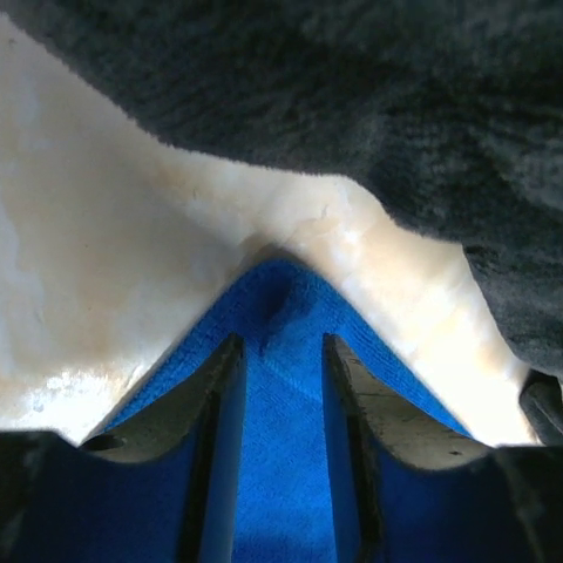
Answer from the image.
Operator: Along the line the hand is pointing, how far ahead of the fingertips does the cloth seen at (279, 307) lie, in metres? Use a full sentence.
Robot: Measured along the approach axis, the fingertips are short of the cloth seen at (279, 307) by 0.018m.
